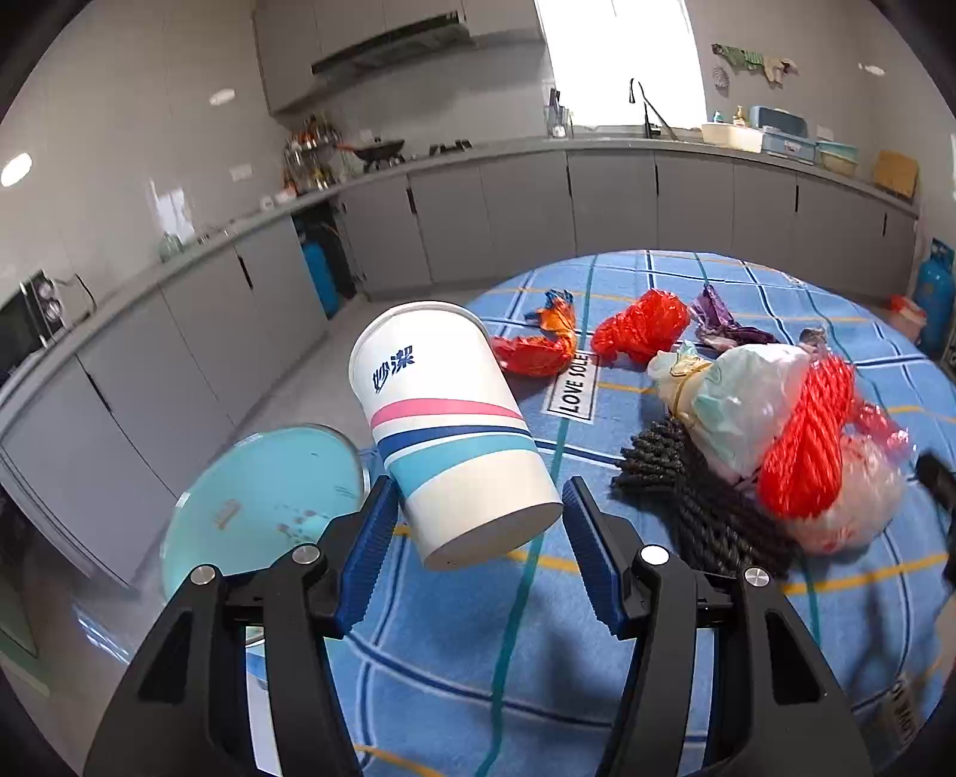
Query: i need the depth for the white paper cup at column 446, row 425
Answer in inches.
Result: 4.5 in from the camera.
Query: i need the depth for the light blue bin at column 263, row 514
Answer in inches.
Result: 13.7 in from the camera.
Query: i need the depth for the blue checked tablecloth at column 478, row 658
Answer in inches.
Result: 5.4 in from the camera.
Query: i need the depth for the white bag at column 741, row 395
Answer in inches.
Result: 5.0 in from the camera.
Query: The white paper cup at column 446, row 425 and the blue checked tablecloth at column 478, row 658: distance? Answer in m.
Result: It's about 0.114 m.
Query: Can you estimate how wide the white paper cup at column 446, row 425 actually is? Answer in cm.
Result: About 5.1 cm.
